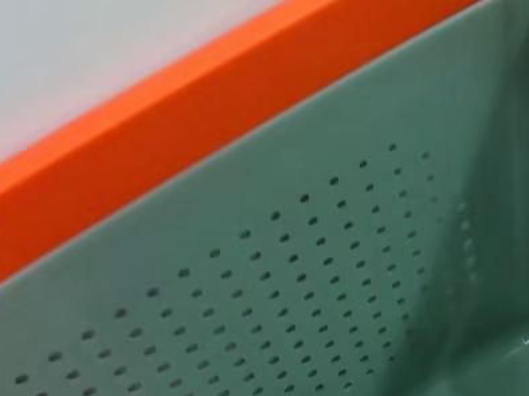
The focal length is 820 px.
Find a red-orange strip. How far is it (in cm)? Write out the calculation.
Pixel: (106, 159)
Edge pixels: (182, 59), (229, 140)
Size in pixels = √((229 - 182)² + (140 - 59)²) = 94 px
Physical size ≈ 2.3 cm
Distance from the camera = focal length · physical size / size in pixels = 820 · 2.3 / 94 = 20.1 cm
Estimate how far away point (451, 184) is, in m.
0.28
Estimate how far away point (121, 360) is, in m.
0.24
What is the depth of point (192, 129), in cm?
20.1
